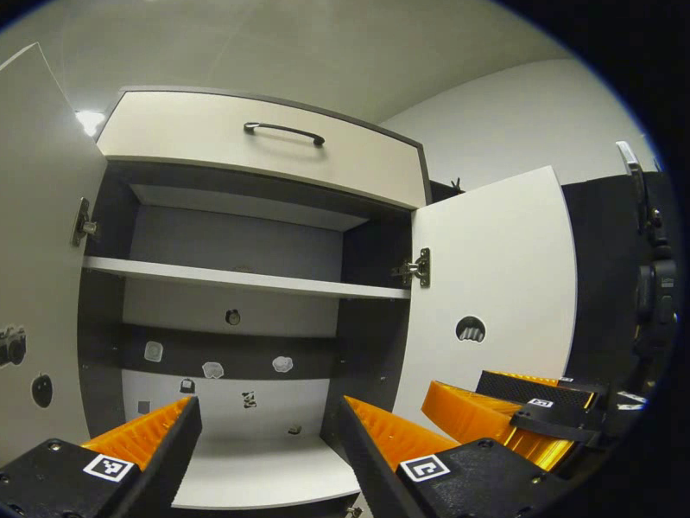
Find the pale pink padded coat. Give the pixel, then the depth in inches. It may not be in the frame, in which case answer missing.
missing
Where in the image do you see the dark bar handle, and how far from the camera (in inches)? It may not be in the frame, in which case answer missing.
column 284, row 131, 8.3 in
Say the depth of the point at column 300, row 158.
It's about 8.3 in away.
